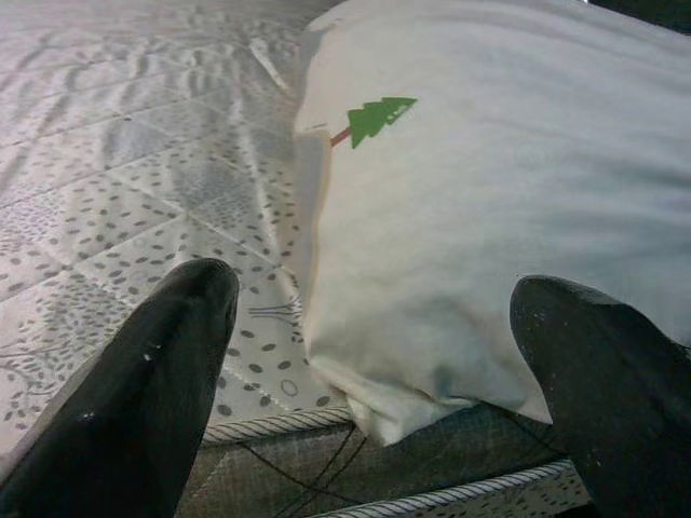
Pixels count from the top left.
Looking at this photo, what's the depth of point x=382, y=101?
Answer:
28.1 centimetres
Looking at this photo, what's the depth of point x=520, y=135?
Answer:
21.8 centimetres
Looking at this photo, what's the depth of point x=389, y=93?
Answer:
28.7 centimetres
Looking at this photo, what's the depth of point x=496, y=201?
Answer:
20.1 centimetres
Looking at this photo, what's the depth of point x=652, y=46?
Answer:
26.6 centimetres
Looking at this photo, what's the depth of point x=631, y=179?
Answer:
20.0 centimetres
